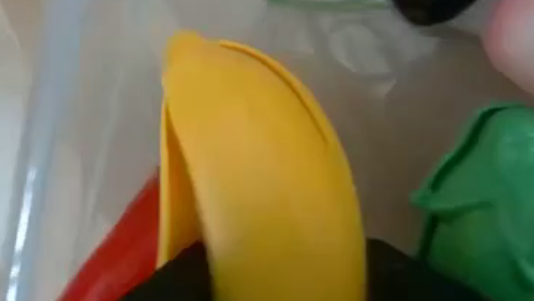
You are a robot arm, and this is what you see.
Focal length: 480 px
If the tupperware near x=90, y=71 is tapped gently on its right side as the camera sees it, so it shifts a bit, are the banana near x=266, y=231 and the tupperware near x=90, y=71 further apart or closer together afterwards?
further apart
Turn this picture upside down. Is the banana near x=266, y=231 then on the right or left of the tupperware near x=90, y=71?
left
